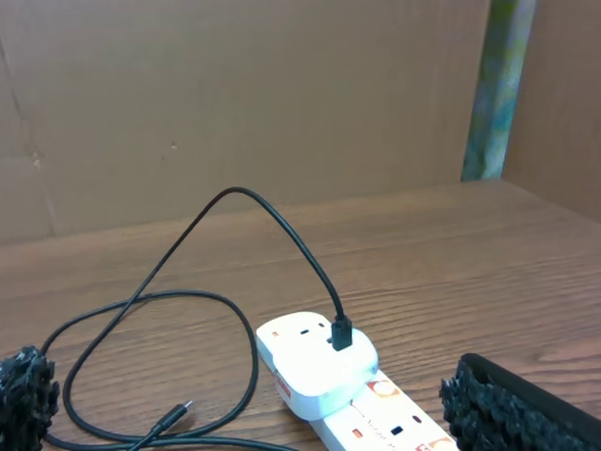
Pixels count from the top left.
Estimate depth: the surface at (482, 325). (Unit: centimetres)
39.8 cm
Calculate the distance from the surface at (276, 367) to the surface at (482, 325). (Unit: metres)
0.221 m
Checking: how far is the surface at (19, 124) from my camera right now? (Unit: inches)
20.0 in
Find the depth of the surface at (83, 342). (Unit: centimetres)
36.8 cm
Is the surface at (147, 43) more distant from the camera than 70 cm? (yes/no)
no
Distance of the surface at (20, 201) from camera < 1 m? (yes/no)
yes
